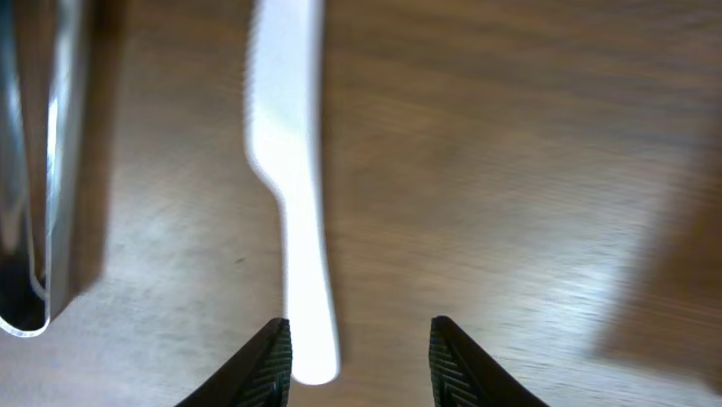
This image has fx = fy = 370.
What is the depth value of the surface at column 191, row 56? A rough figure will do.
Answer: approximately 12 centimetres
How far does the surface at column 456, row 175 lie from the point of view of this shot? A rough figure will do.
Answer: approximately 13 centimetres
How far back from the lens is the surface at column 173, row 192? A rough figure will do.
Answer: approximately 14 centimetres
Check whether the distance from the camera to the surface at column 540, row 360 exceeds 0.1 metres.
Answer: yes
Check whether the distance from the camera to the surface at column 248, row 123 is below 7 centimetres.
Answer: no
